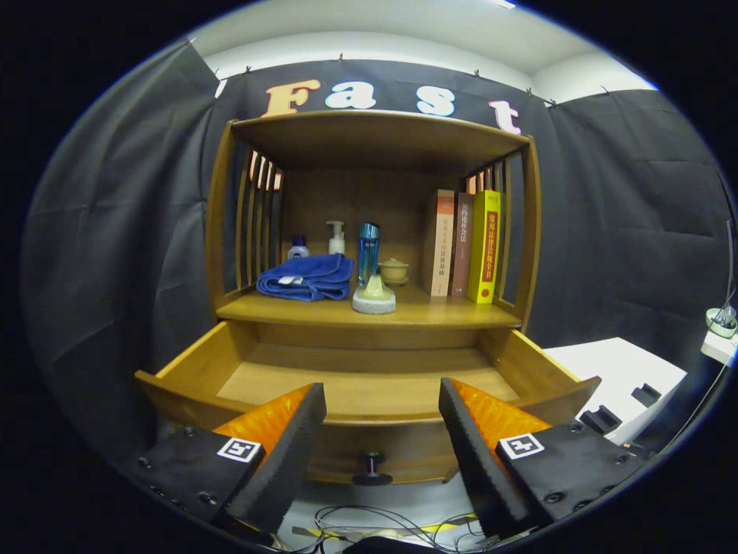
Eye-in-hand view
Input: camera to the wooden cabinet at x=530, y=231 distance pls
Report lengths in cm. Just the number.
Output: 37.2
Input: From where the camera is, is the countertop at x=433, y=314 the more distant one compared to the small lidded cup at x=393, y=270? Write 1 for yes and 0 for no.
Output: 0
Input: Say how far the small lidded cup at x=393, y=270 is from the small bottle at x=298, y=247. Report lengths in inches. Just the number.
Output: 10.8
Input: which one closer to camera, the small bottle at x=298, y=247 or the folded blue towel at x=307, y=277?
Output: folded blue towel
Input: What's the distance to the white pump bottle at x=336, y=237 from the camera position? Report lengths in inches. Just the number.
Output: 26.8
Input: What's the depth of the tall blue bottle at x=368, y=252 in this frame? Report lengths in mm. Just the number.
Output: 668
